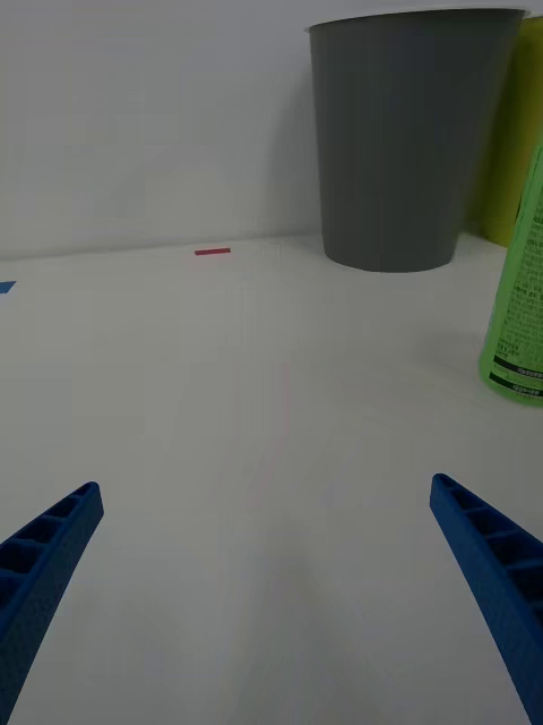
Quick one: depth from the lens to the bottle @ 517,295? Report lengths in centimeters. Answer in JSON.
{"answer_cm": 26.0}
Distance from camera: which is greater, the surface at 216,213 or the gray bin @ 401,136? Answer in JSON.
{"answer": "surface at 216,213"}
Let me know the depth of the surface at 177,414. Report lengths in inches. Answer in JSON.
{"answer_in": 11.2}
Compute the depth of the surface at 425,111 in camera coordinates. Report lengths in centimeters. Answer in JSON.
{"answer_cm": 39.4}
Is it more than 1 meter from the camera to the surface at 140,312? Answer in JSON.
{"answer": false}
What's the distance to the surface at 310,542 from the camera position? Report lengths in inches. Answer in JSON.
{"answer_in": 7.6}
